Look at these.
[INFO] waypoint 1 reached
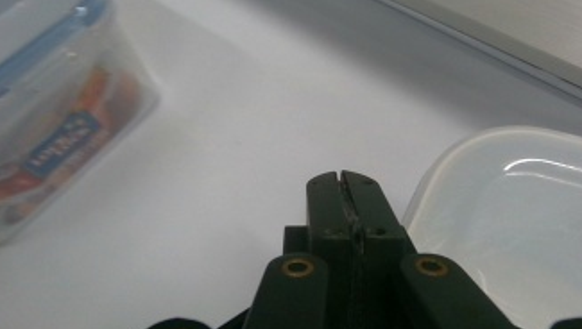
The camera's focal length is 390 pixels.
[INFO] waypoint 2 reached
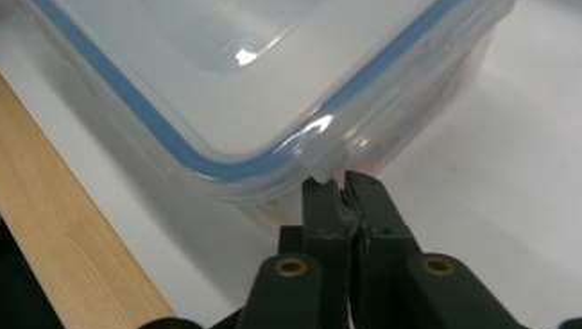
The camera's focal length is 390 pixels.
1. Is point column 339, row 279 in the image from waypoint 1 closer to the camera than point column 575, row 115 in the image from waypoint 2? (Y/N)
Y
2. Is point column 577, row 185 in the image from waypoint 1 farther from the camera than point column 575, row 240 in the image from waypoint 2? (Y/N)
Y
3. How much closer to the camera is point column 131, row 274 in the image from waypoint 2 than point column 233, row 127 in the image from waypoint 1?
3.9 cm
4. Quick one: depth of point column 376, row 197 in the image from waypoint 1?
9.4 cm
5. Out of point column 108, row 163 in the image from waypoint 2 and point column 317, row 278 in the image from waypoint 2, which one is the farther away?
Point column 108, row 163 in the image from waypoint 2
